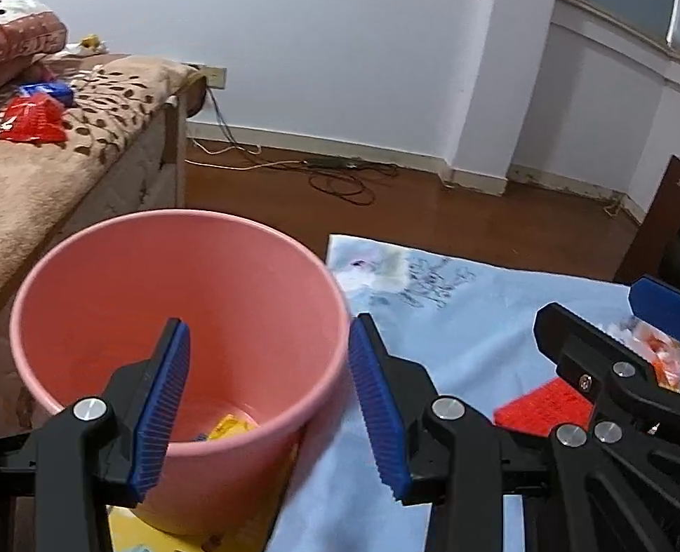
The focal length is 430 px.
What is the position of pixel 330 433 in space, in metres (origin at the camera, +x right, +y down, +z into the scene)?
(-0.003, 0.094, 0.244)

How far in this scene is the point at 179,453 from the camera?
18.1 cm

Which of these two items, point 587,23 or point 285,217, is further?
point 587,23

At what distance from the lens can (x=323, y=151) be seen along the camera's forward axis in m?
1.748

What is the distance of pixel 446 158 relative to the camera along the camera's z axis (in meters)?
1.792

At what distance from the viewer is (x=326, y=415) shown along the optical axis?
0.254 m

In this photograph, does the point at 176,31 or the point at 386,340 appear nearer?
the point at 386,340

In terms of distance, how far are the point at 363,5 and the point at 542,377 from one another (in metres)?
1.532

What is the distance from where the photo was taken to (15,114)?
0.393 meters

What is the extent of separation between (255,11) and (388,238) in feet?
3.216

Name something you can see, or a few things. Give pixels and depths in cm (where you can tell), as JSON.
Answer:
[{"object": "pink bucket", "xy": [250, 315], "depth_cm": 36.6}, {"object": "yellow scrap", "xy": [231, 429]}, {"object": "blue packet", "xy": [50, 88]}]

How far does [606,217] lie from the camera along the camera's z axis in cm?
198.5

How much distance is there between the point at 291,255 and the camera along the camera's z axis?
332mm

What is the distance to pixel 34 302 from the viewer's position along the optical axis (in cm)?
23.5

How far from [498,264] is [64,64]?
1.394 metres

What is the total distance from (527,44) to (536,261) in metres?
0.835

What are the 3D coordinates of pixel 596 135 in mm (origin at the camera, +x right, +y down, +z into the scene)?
(1385, -668, 1897)

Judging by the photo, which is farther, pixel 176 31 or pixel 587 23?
pixel 587 23
